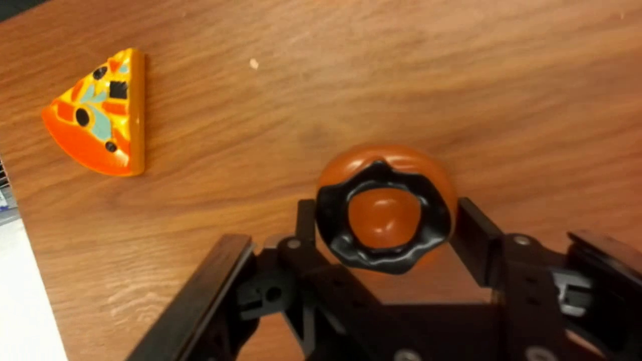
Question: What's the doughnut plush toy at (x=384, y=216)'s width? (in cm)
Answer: 6.0 centimeters

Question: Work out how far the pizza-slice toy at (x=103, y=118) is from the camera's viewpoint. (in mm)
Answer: 209 millimeters

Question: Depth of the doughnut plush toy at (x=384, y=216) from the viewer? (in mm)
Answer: 158 millimeters

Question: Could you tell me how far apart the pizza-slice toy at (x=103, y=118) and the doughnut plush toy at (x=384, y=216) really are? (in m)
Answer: 0.167 meters

